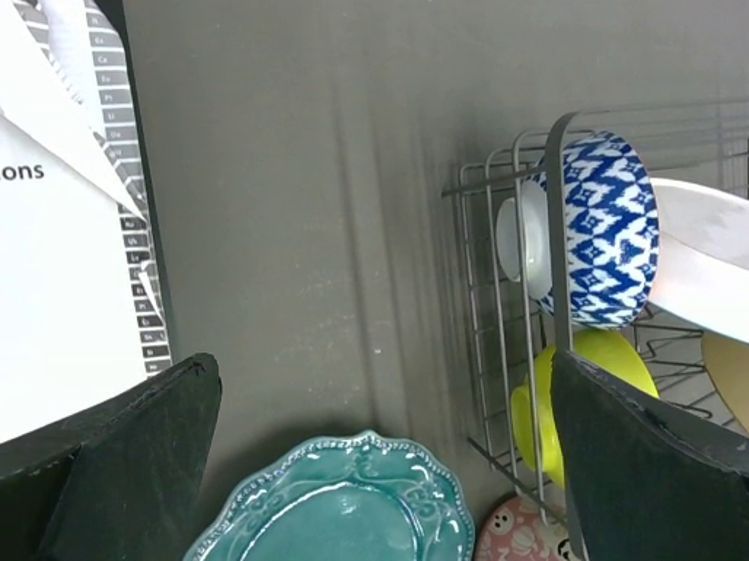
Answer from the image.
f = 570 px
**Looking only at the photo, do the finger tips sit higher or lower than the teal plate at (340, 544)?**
Higher

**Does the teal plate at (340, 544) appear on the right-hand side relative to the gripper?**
Nope

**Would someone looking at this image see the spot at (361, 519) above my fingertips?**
Nope

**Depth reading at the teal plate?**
13.7 inches

